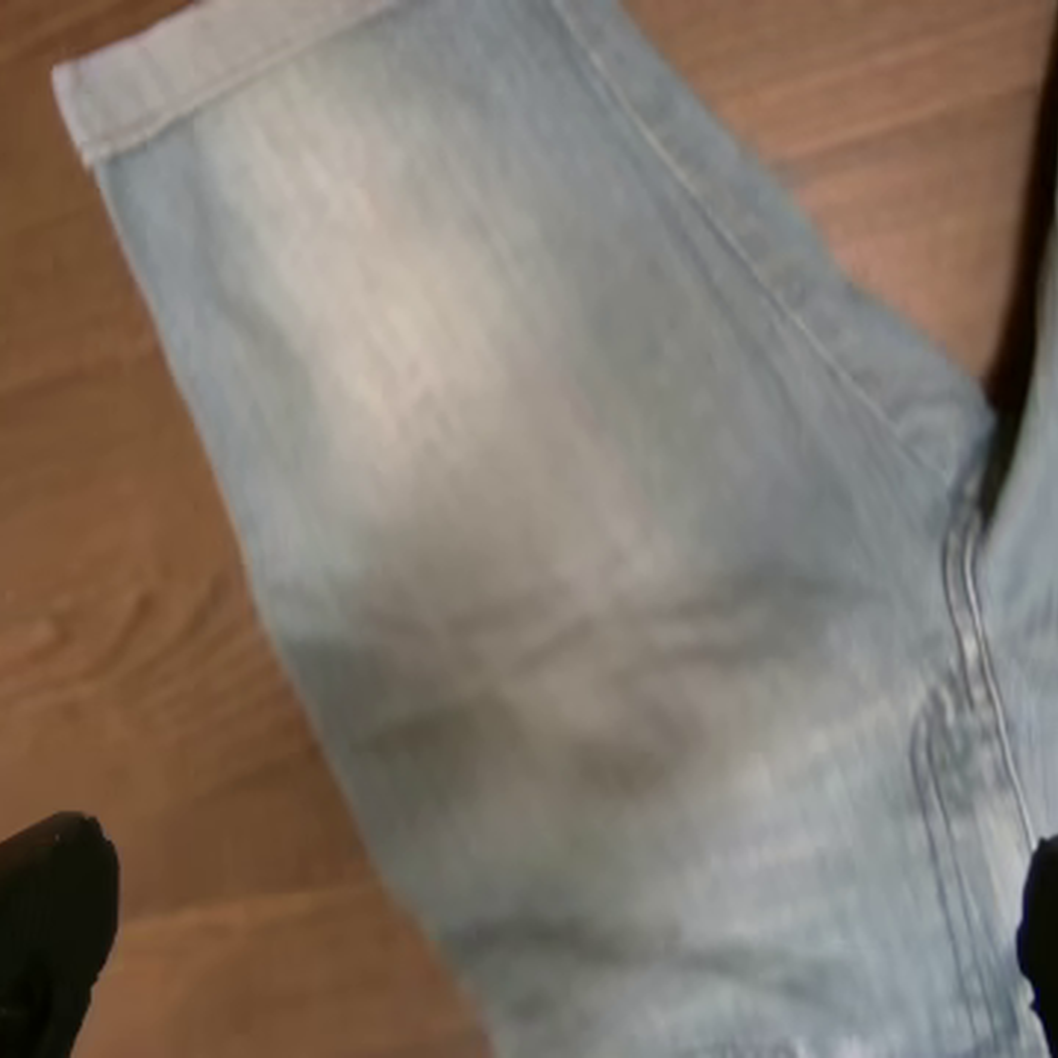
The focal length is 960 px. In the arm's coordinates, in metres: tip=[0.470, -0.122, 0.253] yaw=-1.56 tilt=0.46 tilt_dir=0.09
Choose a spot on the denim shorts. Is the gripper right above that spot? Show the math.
Denim shorts: pixel (736, 650)
Where the gripper would land: (596, 624)
Offset right in the image ≈ 0.052 m
Offset up in the image ≈ -0.010 m
Image right, in the arm's axes = (cos(yaw), sin(yaw)) = (cos(-1.56), sin(-1.56)) = (0.011, -1.000)
Image up, in the arm's axes = (-sin(yaw), cos(yaw)) = (1.000, 0.011)
Move = offset right · image right + offset up · image up = 0.052 · (0.011, -1.000) + (-0.010) · (1.000, 0.011) = (-0.009, -0.052) m
New position = tip + move = (0.470, -0.122) + (-0.009, -0.052) = (0.461, -0.174) m
Distance to move = √((-0.009)² + (-0.052)²) = 0.053 m
Lined up (within 0.02 m)? 0.053 ≥ 0.02, so no
